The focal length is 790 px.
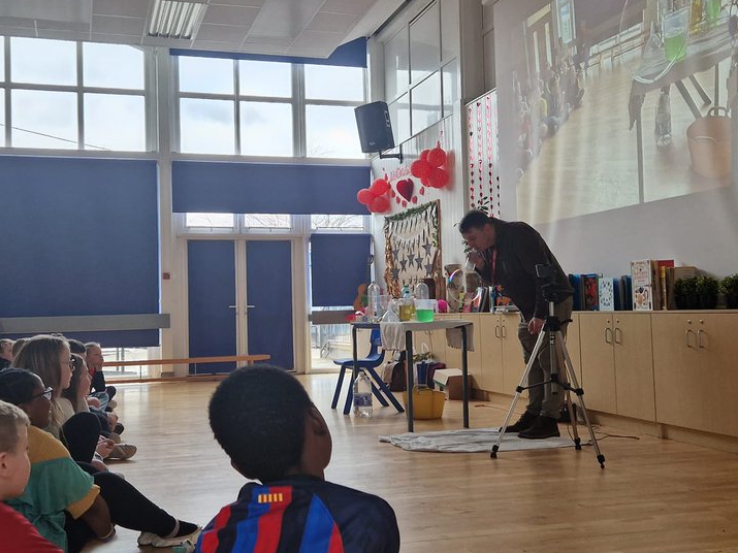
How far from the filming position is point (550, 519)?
320 cm

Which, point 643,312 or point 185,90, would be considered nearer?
point 643,312

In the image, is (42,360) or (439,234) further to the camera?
(439,234)

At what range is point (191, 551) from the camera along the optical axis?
1.86m

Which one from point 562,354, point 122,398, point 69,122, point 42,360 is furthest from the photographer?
point 69,122

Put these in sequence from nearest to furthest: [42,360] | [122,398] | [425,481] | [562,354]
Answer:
[42,360] → [425,481] → [562,354] → [122,398]

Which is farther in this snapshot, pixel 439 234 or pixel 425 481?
pixel 439 234

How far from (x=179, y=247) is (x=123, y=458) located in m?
6.05

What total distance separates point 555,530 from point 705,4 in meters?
3.63

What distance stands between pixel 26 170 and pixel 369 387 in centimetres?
583

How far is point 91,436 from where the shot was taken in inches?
122

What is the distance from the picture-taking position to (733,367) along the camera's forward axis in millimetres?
4523

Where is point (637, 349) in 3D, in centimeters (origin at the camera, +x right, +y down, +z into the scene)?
(175, 48, 531)

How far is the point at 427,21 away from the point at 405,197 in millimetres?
2161

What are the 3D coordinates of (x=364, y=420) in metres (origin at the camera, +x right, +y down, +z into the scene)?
(-0.04, 1.14, 6.29)

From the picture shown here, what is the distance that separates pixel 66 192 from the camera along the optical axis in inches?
395

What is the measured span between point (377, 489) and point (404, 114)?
7.21 metres

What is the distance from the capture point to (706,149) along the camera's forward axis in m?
5.13

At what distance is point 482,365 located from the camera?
7402 millimetres

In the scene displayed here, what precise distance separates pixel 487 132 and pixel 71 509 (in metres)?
6.34

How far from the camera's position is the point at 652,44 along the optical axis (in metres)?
5.54

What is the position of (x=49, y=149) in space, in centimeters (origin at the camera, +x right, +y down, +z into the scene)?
(-412, -164, 995)

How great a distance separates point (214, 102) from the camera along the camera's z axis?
1073 centimetres
